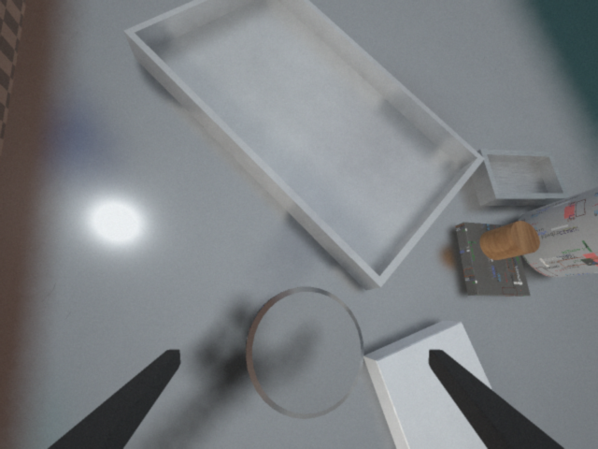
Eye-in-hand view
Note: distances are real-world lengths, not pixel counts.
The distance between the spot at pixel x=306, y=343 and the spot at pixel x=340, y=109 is 23.6cm.
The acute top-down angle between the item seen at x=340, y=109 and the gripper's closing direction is 44 deg.
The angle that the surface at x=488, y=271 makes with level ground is 0 deg.
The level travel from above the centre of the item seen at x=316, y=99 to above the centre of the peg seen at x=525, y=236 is 22.6cm.
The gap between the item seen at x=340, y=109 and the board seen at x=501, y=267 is 2.8cm.
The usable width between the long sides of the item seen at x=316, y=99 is 17.4cm.
